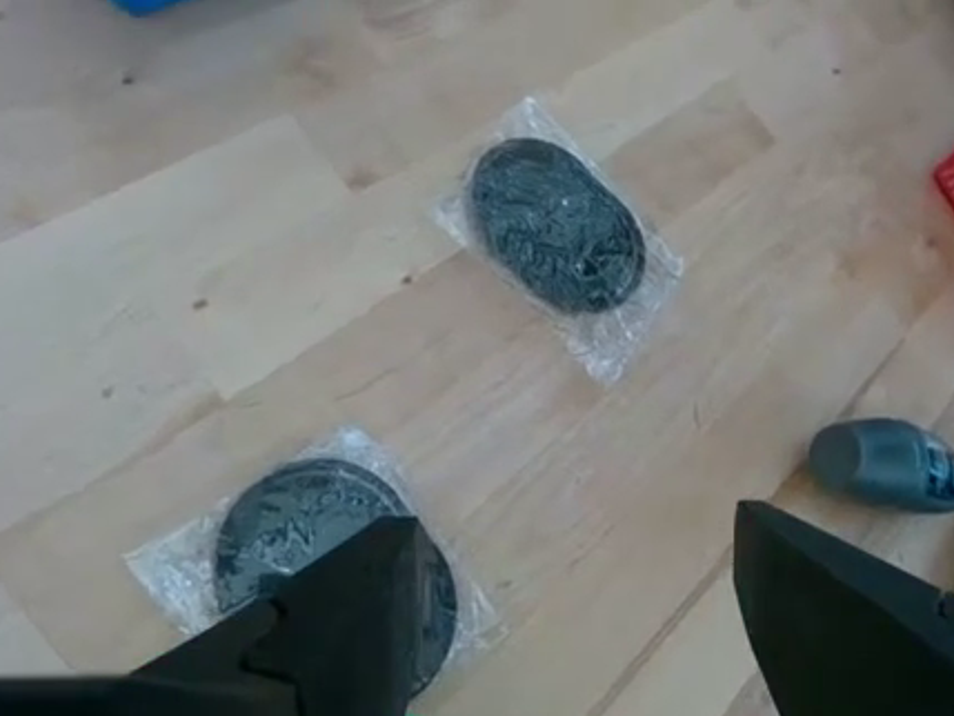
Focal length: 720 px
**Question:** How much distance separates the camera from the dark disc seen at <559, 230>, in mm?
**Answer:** 350

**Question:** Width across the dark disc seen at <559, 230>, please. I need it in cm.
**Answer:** 9.8

